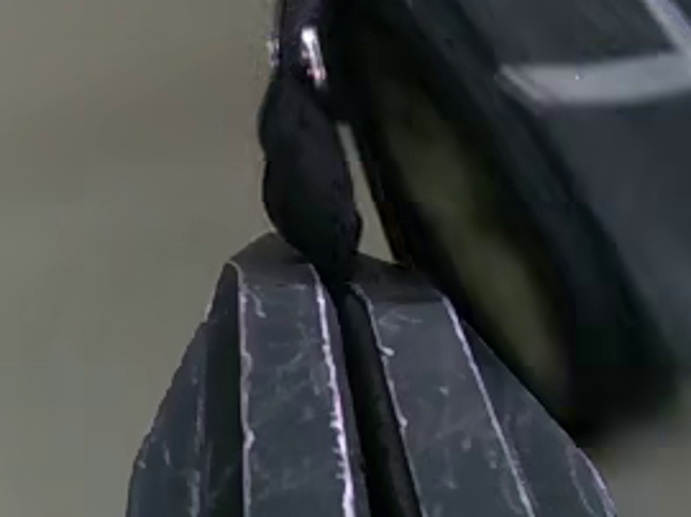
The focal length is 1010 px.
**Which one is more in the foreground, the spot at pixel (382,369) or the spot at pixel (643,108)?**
the spot at pixel (382,369)

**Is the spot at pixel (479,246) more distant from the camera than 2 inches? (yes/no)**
yes

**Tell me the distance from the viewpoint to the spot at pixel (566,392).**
3.6 inches

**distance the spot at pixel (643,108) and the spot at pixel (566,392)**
1.2 inches

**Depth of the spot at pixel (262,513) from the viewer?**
2.4 inches

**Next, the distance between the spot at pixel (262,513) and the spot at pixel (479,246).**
1.6 inches

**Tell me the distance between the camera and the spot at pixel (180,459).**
2.6 inches

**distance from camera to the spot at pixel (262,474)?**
2.5 inches

